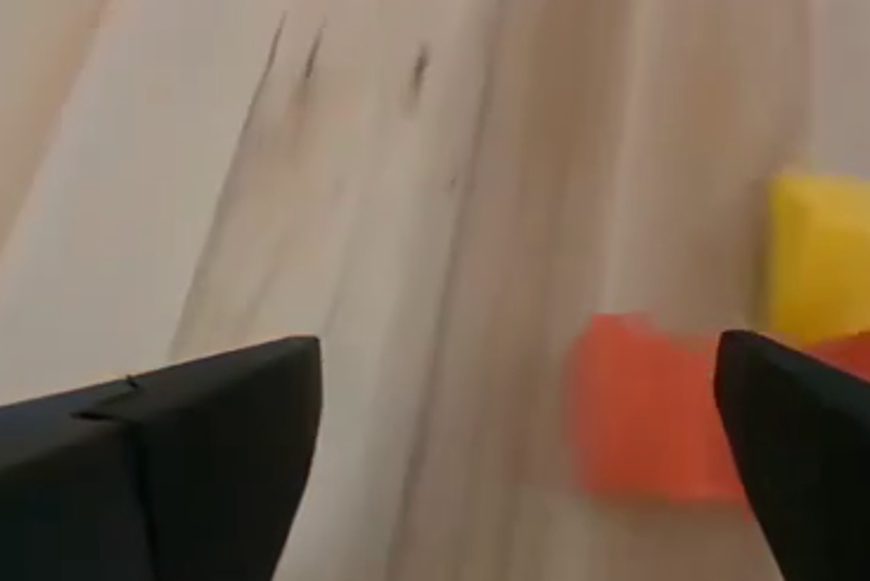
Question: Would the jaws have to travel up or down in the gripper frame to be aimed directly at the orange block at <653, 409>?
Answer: Down.

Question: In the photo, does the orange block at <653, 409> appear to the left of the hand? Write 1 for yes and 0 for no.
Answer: 0

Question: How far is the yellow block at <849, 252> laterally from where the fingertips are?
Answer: Right 7.1 centimetres.

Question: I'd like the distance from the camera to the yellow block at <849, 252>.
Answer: 15.4 centimetres.

